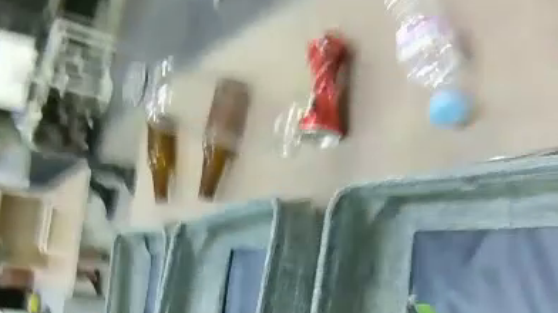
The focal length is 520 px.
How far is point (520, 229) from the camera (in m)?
0.365
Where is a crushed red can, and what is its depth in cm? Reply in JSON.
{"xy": [325, 121], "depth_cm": 57.0}
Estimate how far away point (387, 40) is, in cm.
55.9
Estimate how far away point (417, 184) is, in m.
0.387
